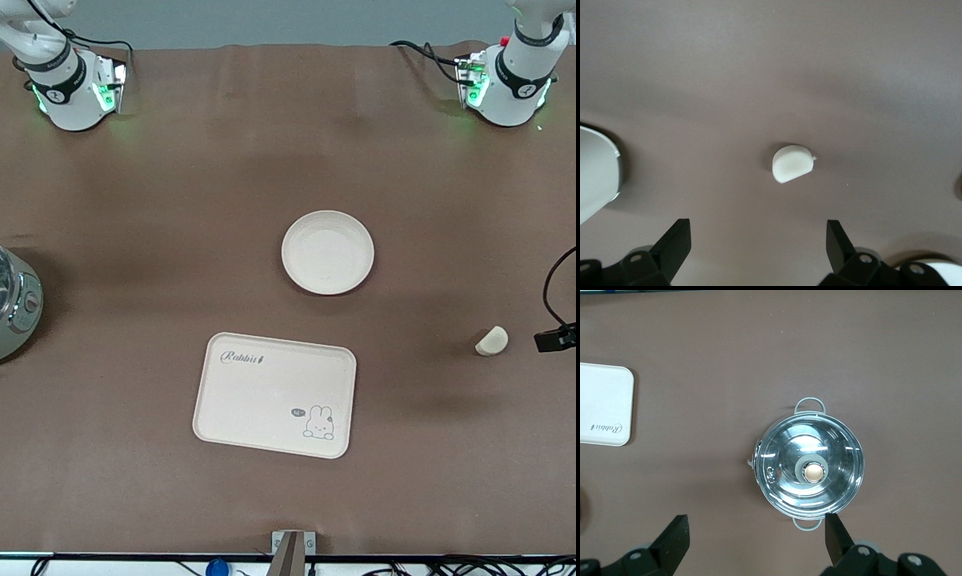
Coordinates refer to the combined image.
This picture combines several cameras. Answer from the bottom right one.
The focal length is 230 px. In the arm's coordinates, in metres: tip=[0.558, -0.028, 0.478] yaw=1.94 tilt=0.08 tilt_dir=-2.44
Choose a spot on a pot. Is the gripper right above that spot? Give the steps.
Pot: pixel (811, 465)
Where the gripper would land: (771, 451)
Offset right in the picture ≈ 0.083 m
Offset up in the picture ≈ -0.015 m
Picture right, in the arm's axes = (cos(yaw), sin(yaw)) = (cos(1.94), sin(1.94)) = (-0.361, 0.933)
Picture up, in the arm's axes = (-sin(yaw), cos(yaw)) = (-0.933, -0.361)
Move = offset right × picture right + offset up × picture up = 0.083 × (-0.361, 0.933) + (-0.015) × (-0.933, -0.361) = (-0.016, 0.083) m
Goal = tip + move = (0.558, -0.028) + (-0.016, 0.083) = (0.542, 0.055) m
Length of the move = √((-0.016)² + 0.083²) = 0.085 m
Lined up (within 0.02 m)? 0.085 ≥ 0.02, so no
